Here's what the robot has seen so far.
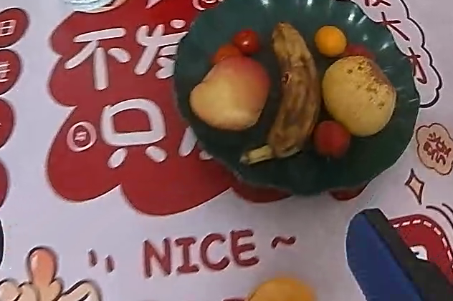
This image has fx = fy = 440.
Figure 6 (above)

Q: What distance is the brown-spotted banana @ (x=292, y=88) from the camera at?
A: 377 mm
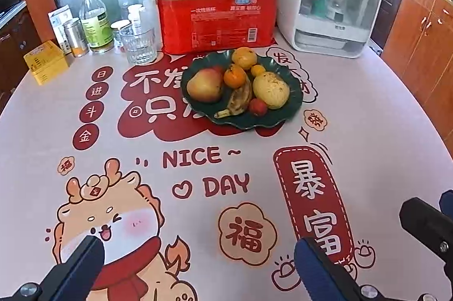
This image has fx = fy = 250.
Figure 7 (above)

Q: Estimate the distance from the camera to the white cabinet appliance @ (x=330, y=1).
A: 432 mm
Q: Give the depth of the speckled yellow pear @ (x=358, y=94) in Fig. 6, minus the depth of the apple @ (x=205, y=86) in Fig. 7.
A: -53 mm
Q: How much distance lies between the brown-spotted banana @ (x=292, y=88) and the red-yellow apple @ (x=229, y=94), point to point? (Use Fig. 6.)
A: 65 mm
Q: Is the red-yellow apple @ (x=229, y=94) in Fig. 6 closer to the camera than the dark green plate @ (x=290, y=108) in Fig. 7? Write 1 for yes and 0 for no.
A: 1
